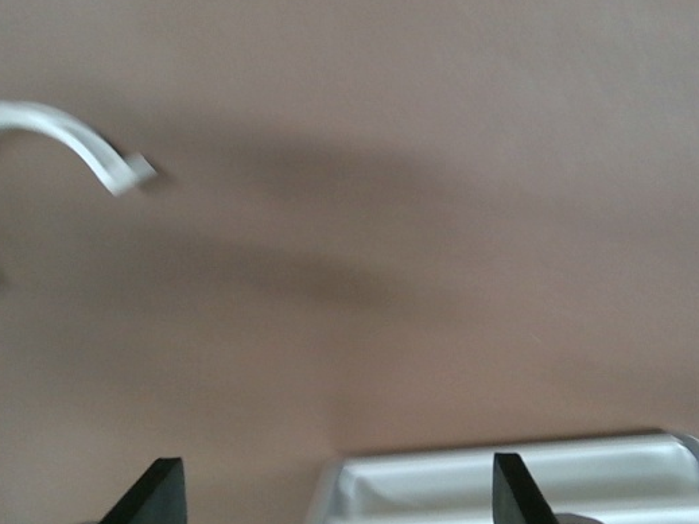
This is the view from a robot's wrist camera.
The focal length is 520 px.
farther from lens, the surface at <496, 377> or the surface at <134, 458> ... surface at <134, 458>
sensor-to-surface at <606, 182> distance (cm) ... 33.7
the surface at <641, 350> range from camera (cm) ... 36.4
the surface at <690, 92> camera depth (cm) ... 31.5
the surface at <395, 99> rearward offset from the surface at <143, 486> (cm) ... 21.1
